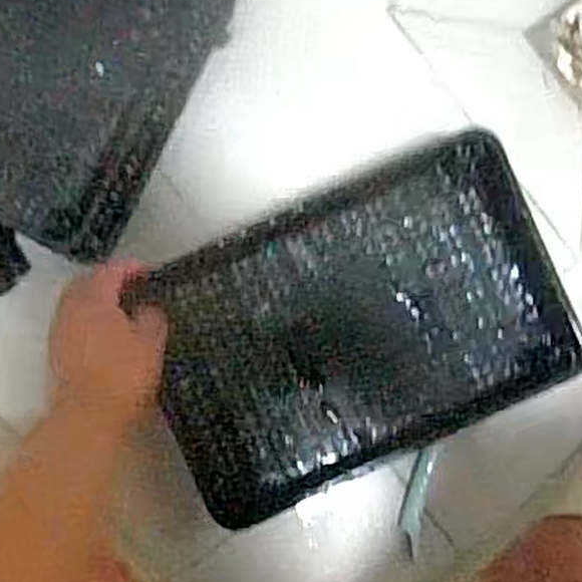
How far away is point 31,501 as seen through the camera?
401 mm

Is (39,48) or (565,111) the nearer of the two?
(39,48)

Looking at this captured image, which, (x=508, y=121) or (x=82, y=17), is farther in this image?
(x=508, y=121)

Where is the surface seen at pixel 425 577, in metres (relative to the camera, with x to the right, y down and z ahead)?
(0.120, 0.254, 0.685)

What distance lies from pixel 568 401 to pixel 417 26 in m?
0.370

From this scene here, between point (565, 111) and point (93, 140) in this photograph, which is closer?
point (93, 140)

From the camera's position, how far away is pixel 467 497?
29.59 inches

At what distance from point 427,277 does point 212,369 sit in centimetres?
19.7

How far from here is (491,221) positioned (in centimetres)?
68.3

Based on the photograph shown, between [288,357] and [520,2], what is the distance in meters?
0.391

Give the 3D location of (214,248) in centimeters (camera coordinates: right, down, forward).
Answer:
(-6.3, -3.3, 66.2)

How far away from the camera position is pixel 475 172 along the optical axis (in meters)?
0.677

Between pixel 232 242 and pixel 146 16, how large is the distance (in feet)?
0.654

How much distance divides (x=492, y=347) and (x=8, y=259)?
415mm

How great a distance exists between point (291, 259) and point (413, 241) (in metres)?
0.104

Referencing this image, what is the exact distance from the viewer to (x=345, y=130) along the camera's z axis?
790 millimetres

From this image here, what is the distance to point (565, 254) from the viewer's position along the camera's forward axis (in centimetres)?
75.4

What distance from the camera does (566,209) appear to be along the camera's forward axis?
29.85 inches

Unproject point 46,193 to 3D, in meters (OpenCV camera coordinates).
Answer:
(-0.198, -0.077, 0.656)

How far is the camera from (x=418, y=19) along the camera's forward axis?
77.7 centimetres

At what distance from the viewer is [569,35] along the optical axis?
0.762m
